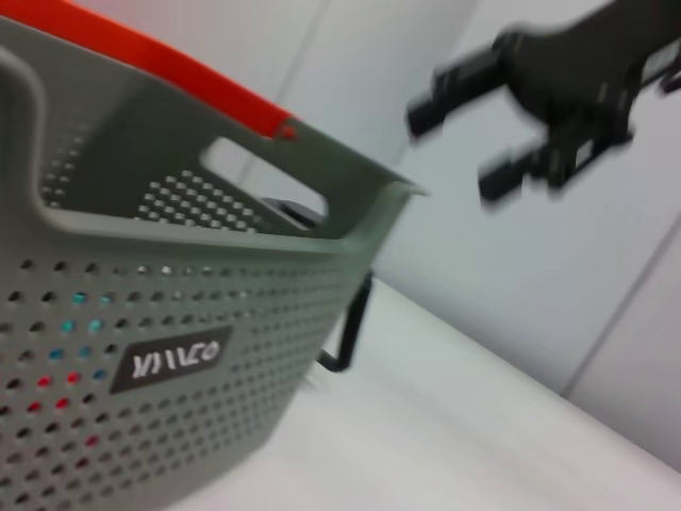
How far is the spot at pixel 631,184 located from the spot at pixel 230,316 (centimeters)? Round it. 76 centimetres
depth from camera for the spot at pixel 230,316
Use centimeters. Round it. 27 centimetres
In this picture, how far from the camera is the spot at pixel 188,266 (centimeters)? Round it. 23 centimetres
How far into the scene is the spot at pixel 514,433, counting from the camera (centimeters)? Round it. 67 centimetres
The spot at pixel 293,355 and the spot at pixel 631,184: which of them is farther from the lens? The spot at pixel 631,184
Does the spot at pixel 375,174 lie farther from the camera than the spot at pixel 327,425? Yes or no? No
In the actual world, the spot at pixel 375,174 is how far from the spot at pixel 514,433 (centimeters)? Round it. 39 centimetres
